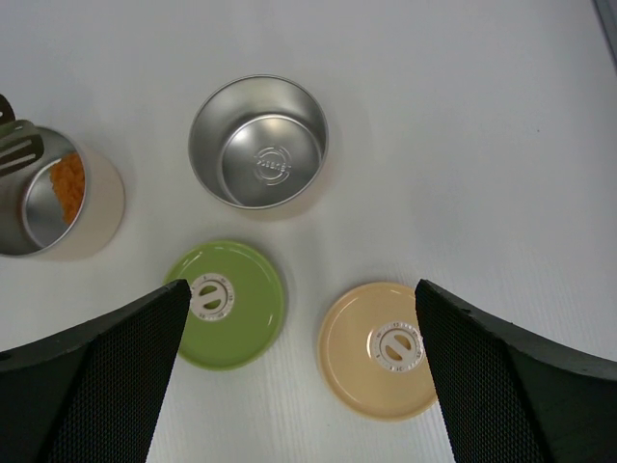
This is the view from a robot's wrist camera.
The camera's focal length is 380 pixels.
Fill the blank with left or right so the sentence is correct for the camera view: 'The gripper is not to the ___ of the tan lid @ 373,366.'
right
In pixel coordinates, is x of the tan lid @ 373,366 minus x of the green lid @ 234,320 positive or negative?
positive
